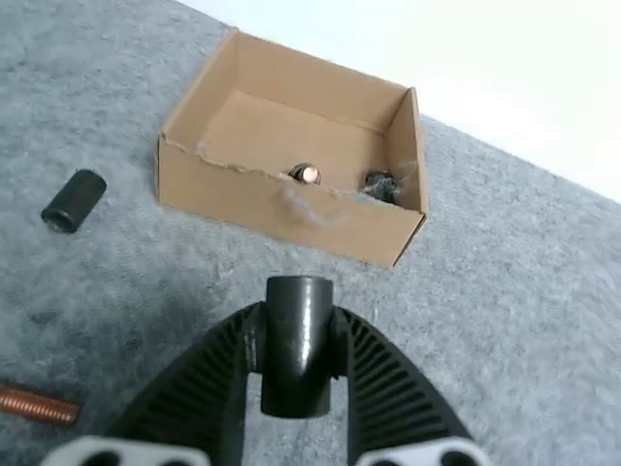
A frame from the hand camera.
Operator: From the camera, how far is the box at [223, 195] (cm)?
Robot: Maybe 24.4 centimetres.
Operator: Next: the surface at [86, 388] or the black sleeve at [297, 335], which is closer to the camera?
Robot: Going with the black sleeve at [297, 335].
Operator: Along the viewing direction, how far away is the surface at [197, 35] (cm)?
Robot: I'd estimate 41.4 centimetres.
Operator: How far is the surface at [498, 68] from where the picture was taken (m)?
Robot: It's roughly 0.395 metres from the lens.
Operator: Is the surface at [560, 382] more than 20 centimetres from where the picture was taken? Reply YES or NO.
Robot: YES.
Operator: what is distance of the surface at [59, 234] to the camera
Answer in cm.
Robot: 22.7 centimetres, roughly.
